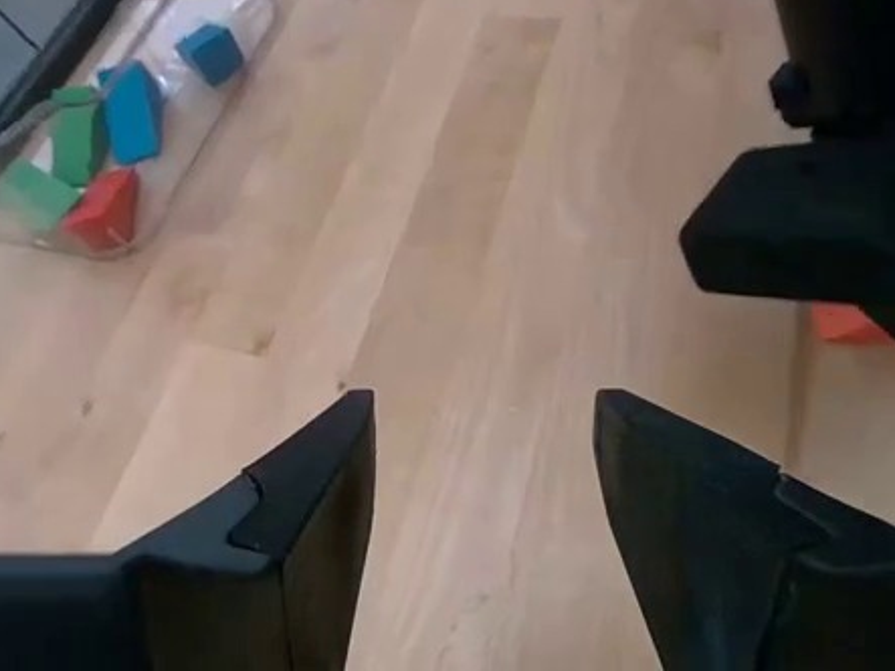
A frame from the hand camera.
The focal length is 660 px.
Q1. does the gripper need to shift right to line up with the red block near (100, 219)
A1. no

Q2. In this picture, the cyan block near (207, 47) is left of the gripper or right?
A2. left

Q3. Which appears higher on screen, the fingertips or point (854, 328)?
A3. point (854, 328)

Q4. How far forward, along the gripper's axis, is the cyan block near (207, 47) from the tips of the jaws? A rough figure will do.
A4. about 36 cm

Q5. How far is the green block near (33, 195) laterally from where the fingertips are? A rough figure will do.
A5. left: 24 cm

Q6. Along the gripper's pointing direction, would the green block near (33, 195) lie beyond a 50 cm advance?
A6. no

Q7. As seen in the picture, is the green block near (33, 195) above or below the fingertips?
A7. above

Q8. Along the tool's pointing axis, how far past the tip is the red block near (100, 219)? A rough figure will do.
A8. about 26 cm

